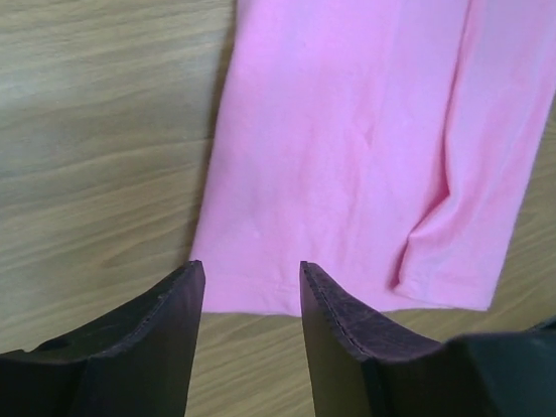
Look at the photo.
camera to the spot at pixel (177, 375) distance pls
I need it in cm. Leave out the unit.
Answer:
10.8
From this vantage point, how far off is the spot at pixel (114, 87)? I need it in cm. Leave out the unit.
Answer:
18.9
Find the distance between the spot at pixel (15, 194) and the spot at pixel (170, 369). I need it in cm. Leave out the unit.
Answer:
13.4
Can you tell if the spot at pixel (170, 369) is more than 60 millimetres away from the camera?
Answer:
Yes
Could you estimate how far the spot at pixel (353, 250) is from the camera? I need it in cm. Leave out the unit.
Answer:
26.0
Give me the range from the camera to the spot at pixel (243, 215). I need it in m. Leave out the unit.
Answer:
0.225
